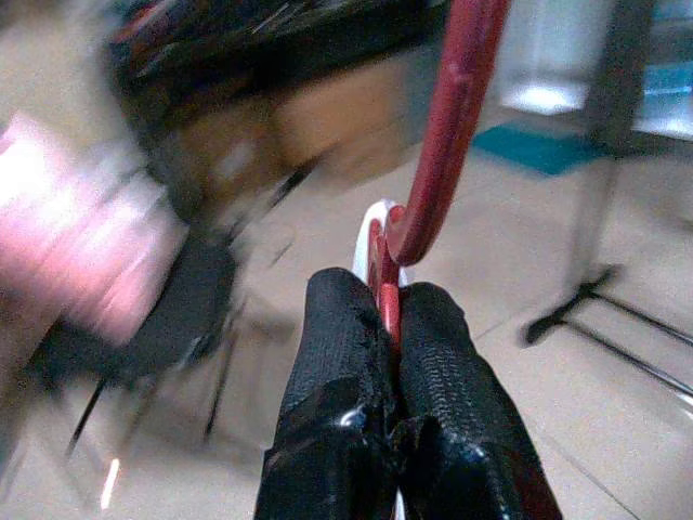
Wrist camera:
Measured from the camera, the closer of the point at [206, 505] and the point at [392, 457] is the point at [392, 457].
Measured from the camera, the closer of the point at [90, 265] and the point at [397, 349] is the point at [397, 349].
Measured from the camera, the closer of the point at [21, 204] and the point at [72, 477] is the point at [21, 204].
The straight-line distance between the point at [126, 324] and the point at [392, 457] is 875 millimeters.
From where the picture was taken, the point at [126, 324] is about 821 millimeters away.
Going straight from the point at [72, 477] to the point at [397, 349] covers 1245 millimeters.
